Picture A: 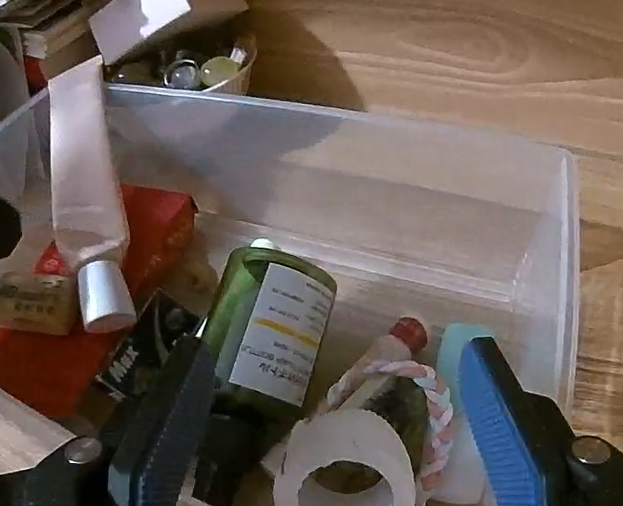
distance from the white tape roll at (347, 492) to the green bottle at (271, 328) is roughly 57 mm
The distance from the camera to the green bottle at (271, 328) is 162 mm.
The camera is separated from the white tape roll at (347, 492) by 145 mm.
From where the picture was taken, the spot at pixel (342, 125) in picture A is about 202 mm away.
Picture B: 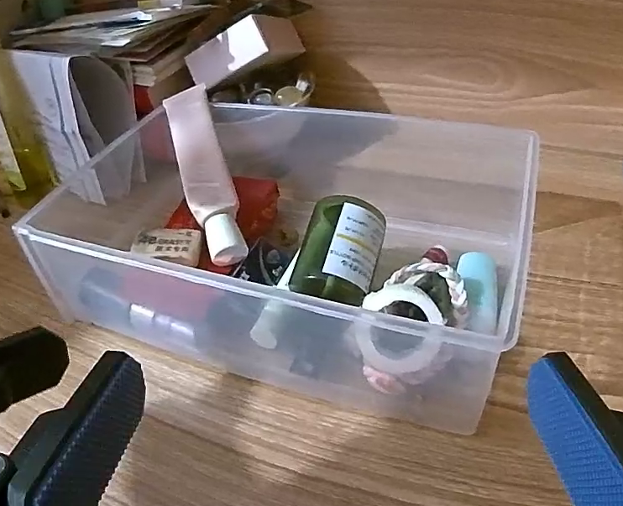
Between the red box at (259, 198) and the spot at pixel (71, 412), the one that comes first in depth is the spot at pixel (71, 412).
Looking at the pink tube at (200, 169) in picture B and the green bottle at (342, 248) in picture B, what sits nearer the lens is the green bottle.
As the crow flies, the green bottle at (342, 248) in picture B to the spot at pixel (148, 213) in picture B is 161 mm.
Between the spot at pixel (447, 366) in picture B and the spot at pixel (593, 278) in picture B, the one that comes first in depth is the spot at pixel (447, 366) in picture B.
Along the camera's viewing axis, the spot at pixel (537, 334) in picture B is 255 mm out.
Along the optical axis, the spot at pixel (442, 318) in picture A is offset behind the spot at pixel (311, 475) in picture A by 74 mm.
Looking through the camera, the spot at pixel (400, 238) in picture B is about 330 mm away.
